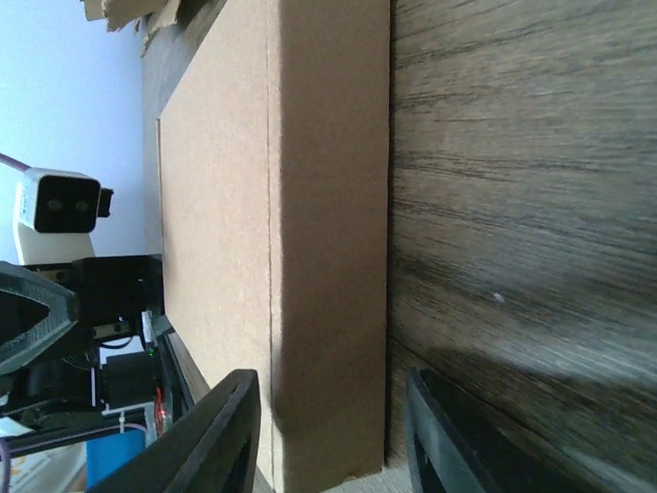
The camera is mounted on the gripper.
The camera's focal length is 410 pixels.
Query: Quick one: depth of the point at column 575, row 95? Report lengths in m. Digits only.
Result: 0.064
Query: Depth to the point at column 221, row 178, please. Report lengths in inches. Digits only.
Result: 5.0
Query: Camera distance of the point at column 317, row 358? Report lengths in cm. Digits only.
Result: 9.6
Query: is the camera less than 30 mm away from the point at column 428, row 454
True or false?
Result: false
